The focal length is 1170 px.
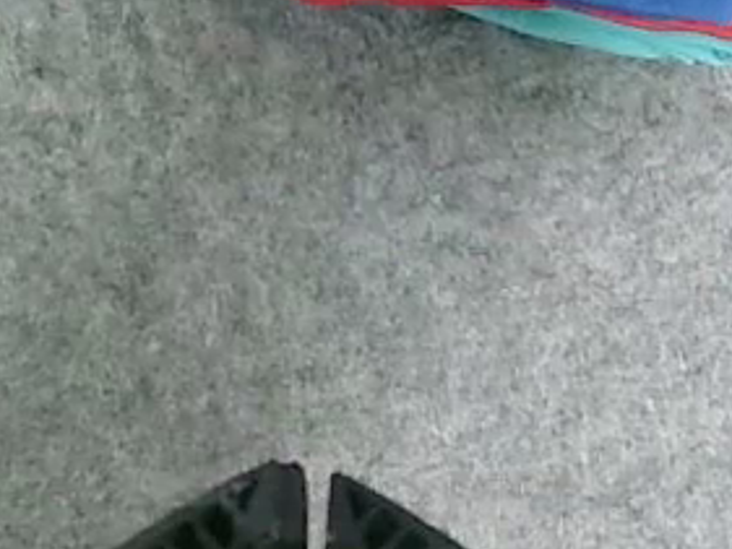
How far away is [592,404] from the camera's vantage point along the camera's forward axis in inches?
10.50

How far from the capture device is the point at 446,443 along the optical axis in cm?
25.9

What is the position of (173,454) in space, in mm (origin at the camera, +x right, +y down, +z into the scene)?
(-40, 38, 245)

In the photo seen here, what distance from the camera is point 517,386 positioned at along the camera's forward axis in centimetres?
26.2

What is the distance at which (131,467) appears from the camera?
0.799 feet

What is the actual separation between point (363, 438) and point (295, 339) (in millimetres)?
27

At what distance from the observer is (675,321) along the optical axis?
0.270m

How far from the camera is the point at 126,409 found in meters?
0.243

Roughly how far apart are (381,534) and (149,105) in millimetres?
139

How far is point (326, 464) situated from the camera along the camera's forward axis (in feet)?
0.831

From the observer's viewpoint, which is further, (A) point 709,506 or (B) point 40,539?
(A) point 709,506

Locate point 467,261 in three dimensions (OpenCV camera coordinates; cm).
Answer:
(2.2, -0.3, 25.7)

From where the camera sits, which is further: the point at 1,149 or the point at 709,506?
the point at 709,506

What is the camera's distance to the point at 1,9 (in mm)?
232

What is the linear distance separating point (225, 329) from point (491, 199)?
0.211 ft

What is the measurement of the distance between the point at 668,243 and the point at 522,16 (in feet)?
0.206

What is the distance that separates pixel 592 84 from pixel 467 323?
0.060m

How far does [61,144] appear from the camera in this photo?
23.6cm

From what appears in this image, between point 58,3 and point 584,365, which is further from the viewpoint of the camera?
point 584,365

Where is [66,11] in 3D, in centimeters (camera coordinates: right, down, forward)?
(-5.9, -5.2, 23.4)

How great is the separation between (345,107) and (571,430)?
0.293 ft
